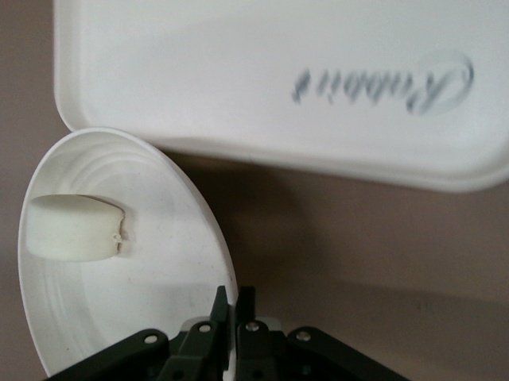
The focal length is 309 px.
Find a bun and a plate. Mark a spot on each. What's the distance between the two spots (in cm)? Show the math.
Bun: at (76, 228), depth ≈ 17.9 cm
Plate: at (150, 278), depth ≈ 19.6 cm
Offset in the image plane ≈ 5.1 cm
Depth offset = 19.6 - 17.9 = 1.7 cm
Distance = sqrt(offset in the image plane^2 + depth offset^2) = sqrt(5.1^2 + 1.7^2) = 5.4 cm
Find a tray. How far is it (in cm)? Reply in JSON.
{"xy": [238, 87], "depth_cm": 19.0}
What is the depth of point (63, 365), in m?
0.20
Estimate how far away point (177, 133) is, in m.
0.21
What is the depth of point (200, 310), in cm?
18.2
